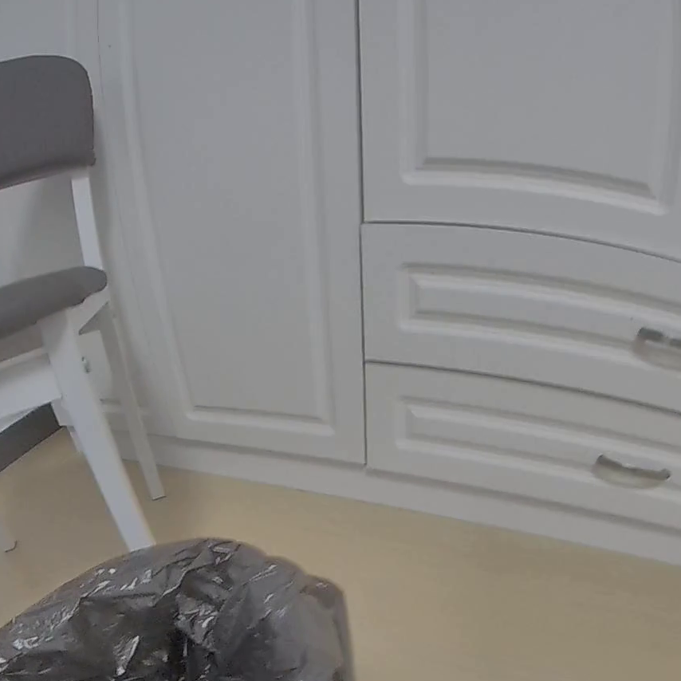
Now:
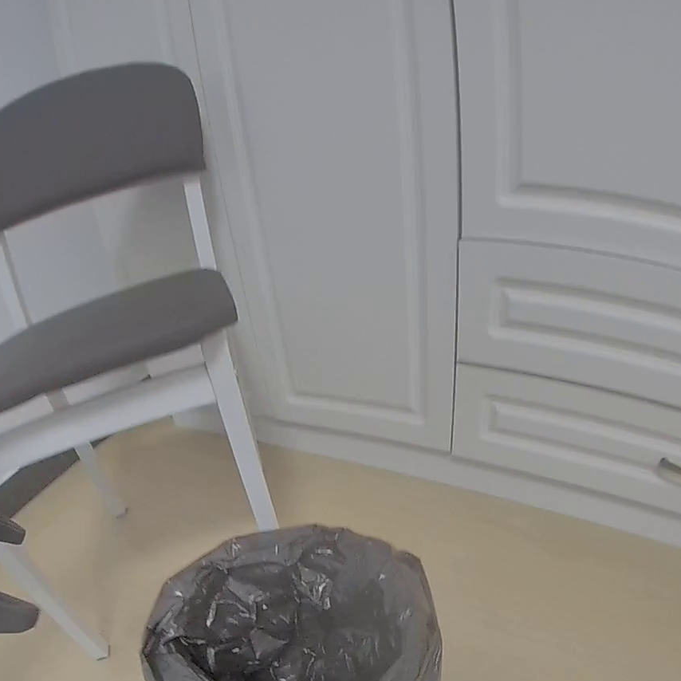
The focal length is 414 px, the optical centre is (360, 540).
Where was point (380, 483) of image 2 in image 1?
[292, 505]
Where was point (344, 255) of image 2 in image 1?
[241, 249]
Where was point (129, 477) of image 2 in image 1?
[23, 509]
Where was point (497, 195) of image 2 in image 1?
[402, 173]
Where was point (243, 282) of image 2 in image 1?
[135, 284]
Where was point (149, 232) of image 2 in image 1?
[45, 236]
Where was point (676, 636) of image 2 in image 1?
[632, 650]
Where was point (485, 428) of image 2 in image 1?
[402, 435]
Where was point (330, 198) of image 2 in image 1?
[225, 187]
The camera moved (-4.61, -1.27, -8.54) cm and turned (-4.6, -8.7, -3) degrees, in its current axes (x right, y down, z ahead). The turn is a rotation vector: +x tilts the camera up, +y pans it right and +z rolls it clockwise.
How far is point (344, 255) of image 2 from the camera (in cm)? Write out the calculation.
Same point in image 1: (241, 249)
Lens distortion: too large to triangulate
Depth ≈ 56.2 cm
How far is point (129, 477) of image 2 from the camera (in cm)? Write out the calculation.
Same point in image 1: (23, 509)
Lens distortion: too large to triangulate
Depth ≈ 94.5 cm
